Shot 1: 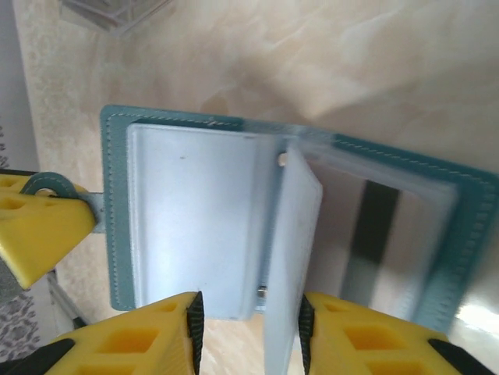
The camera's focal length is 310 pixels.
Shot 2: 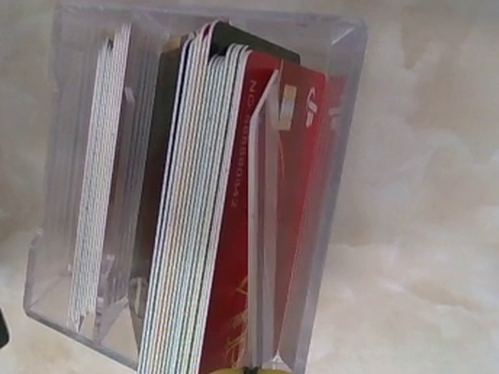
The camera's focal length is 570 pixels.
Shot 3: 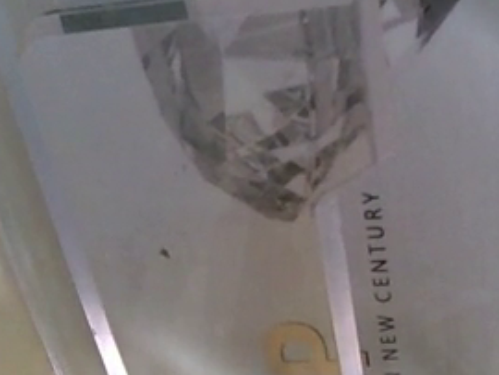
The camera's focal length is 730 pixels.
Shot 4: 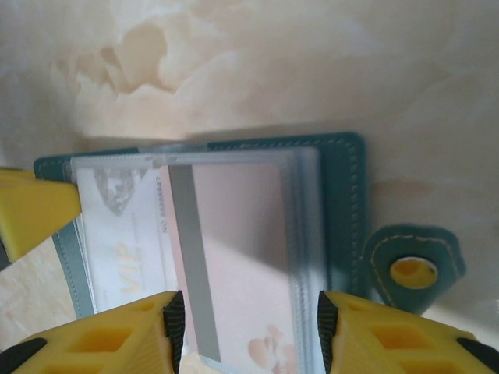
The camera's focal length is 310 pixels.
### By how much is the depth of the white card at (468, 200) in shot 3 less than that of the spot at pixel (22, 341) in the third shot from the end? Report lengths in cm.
17.5 centimetres

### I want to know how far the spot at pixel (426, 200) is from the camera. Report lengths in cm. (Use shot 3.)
7.5 centimetres

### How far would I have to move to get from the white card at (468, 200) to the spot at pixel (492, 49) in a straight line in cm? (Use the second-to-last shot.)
1.6 centimetres

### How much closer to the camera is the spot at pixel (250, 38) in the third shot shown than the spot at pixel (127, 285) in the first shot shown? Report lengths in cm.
7.6 centimetres

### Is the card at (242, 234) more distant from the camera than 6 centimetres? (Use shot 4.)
yep

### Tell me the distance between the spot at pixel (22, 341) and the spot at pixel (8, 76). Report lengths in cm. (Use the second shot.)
11.5 centimetres

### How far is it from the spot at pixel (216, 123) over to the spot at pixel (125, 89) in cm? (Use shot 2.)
4.3 centimetres

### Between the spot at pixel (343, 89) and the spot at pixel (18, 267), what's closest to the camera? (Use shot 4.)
the spot at pixel (343, 89)

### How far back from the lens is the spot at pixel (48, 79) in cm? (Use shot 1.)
42.4 centimetres

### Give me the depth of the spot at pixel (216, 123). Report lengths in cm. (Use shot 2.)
12.8 centimetres

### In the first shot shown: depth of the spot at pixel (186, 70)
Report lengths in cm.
19.0 centimetres

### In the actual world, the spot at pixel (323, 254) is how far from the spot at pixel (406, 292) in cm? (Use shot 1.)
3.1 centimetres

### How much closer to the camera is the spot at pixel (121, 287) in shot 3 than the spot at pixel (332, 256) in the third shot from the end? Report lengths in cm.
10.9 centimetres

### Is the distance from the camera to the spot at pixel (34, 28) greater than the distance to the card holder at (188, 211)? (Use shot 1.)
yep

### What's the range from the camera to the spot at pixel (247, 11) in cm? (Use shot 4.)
10.2 centimetres

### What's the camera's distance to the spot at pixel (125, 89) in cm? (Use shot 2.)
15.9 centimetres

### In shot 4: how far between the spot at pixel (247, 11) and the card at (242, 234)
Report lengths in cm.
7.5 centimetres

